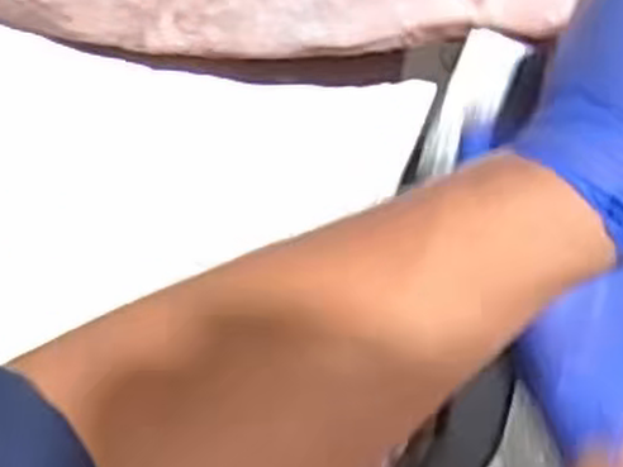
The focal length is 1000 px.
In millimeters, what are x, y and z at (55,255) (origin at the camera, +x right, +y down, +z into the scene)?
(-118, 9, 463)

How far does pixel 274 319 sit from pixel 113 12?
0.699ft

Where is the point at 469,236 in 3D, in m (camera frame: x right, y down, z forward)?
(0.041, 0.000, 0.263)

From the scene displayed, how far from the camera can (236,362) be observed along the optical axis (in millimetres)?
236

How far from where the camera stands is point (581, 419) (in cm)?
36.1

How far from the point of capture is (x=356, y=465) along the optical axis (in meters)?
0.259

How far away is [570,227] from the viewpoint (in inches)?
10.83

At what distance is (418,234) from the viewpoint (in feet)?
0.871

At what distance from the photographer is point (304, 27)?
0.403m

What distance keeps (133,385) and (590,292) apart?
19.6 cm

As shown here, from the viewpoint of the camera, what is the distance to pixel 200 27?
1.351 feet

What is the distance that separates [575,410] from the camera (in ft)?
1.189

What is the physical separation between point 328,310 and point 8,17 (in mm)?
248

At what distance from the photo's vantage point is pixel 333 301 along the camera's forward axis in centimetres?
25.1

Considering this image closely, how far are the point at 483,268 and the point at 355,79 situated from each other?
0.649 ft

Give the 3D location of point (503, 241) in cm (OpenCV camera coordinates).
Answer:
(5.1, 0.2, 26.7)
